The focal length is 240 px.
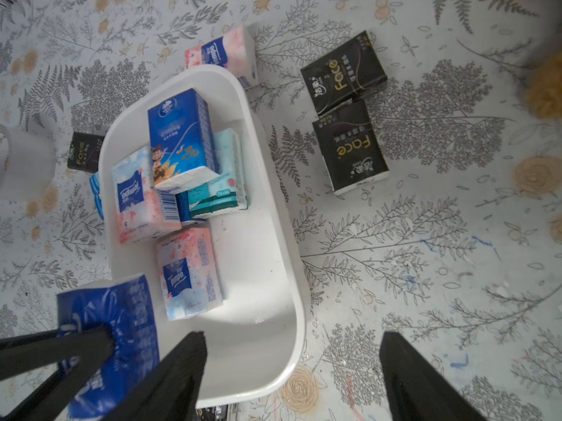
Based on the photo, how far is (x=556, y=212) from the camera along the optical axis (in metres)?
0.158

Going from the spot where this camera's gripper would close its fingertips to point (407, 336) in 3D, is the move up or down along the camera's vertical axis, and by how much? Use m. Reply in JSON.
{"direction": "down", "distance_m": 0.044}

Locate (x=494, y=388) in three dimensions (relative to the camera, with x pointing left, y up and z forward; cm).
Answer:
(-15.4, -12.0, 16.2)

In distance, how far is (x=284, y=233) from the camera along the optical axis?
165mm

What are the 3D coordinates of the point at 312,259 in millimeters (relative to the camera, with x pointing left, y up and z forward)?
(-30, -42, 219)

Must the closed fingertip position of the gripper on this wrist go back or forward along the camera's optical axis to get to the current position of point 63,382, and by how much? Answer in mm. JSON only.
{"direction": "forward", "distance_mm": 36}

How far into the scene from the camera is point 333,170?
7.68 inches

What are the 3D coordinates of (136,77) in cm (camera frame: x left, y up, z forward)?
(19.2, 16.6, 32.6)

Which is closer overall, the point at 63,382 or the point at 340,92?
the point at 63,382

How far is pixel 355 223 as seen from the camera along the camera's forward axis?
0.207 m

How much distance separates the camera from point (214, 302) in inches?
8.97

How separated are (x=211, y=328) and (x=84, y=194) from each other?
0.261 meters

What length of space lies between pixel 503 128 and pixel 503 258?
0.306 feet

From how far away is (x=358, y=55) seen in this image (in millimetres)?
194

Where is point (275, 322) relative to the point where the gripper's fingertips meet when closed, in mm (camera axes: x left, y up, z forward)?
(10, -48, 128)

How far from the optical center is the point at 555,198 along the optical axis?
0.158 metres

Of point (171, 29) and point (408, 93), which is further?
point (171, 29)

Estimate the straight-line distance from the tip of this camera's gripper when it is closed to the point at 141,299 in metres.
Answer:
0.119

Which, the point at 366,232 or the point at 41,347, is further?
the point at 366,232

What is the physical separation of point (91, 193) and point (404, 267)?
395 millimetres

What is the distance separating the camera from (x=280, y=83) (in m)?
0.246

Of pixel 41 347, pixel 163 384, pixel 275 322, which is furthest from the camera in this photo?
pixel 275 322

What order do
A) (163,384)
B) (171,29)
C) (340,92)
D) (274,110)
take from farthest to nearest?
(171,29) → (274,110) → (340,92) → (163,384)

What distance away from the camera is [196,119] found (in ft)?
0.678

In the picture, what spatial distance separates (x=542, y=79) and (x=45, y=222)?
57.8 centimetres

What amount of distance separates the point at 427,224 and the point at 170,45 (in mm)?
353

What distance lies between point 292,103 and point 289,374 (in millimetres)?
219
